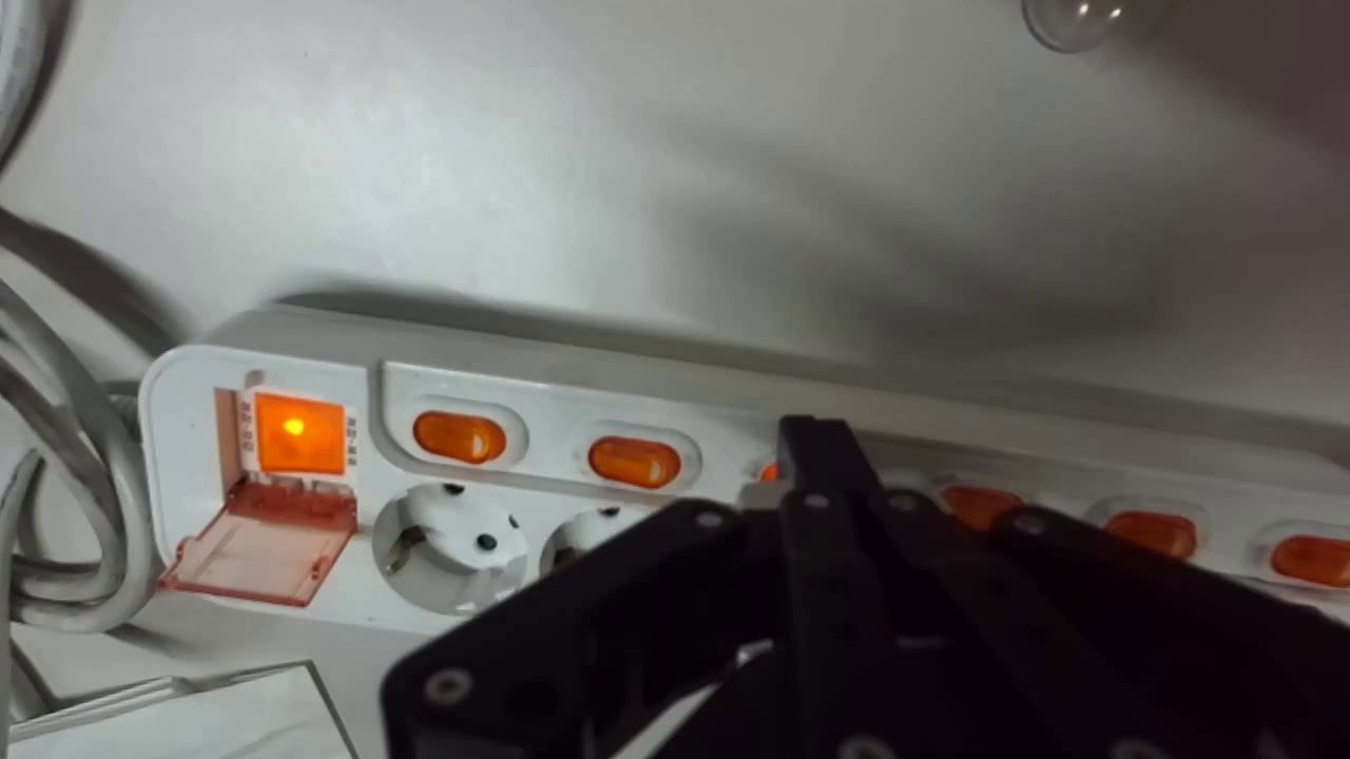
Width across the lit square main switch at x=301, y=435, please.
about 23 mm
How far is the open red cover at x=269, y=543 from me, looking through this camera?
about 182 mm
If you measured straight from the open red cover at x=269, y=543 to the lit square main switch at x=301, y=435 with a ruler, what would you get?
about 26 mm
